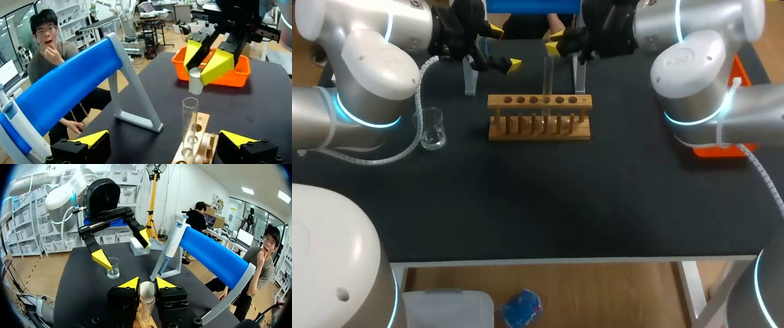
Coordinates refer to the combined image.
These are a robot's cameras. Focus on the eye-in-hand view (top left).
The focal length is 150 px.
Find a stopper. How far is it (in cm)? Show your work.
Position in the image: (195, 82)
Opposite edges: (195, 67), (195, 94)
Size in the image = 94 - 67 = 27 px
Real size: about 3.4 cm
Depth = focal length * real size / size in the image = 150 * 3.4 / 27 = 18.9 cm
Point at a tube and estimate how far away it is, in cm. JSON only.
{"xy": [190, 114], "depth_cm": 18.1}
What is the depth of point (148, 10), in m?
2.42
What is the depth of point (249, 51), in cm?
212.7
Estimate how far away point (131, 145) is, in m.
0.37
